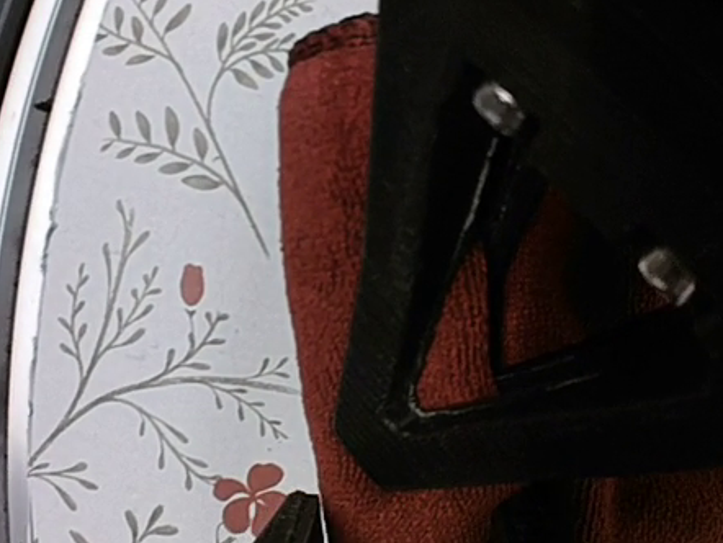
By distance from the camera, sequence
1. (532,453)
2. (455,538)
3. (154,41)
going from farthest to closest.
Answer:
(154,41)
(455,538)
(532,453)

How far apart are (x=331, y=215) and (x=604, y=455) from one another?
5.1 centimetres

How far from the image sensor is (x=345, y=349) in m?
0.084

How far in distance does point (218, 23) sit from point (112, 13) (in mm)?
28

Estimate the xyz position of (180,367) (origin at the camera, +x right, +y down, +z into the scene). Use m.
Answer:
(-0.038, 0.021, 0.114)

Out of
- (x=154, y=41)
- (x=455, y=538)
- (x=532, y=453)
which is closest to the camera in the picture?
(x=532, y=453)

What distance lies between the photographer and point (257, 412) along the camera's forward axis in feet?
0.374

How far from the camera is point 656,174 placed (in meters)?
0.036

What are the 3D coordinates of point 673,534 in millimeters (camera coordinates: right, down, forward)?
(57, 51, 86)

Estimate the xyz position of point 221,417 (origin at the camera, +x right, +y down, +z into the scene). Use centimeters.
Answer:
(-3.0, 3.1, 11.4)

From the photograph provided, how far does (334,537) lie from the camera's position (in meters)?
0.092

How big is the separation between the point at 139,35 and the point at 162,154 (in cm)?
2.9

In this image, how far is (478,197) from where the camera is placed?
2.56 inches

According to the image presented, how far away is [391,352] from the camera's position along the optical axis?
0.073m

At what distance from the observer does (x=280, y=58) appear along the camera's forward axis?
0.112 meters

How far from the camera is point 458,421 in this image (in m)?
0.071

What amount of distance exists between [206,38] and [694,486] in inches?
5.30

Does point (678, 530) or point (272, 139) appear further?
point (272, 139)

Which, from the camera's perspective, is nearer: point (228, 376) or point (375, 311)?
point (375, 311)

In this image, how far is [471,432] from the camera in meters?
0.067

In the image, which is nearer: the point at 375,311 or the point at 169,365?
the point at 375,311

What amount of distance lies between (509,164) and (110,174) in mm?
88

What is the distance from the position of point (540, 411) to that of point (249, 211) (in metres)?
0.074
